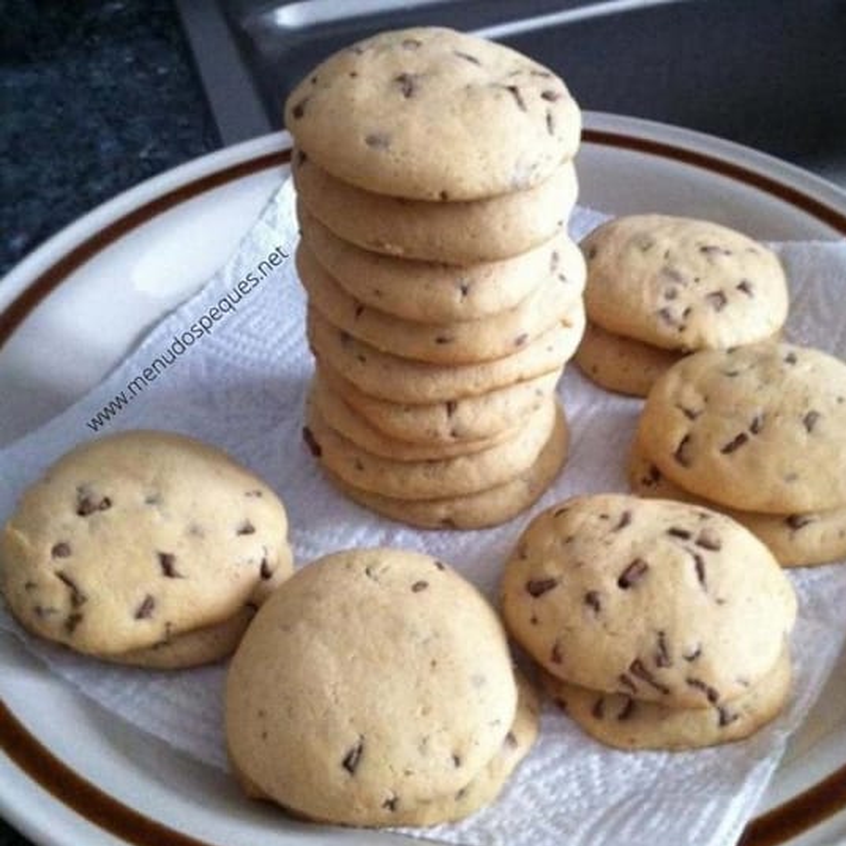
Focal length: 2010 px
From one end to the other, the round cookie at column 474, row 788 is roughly 6.2 cm.
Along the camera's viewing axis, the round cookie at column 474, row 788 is 43.3 cm out.
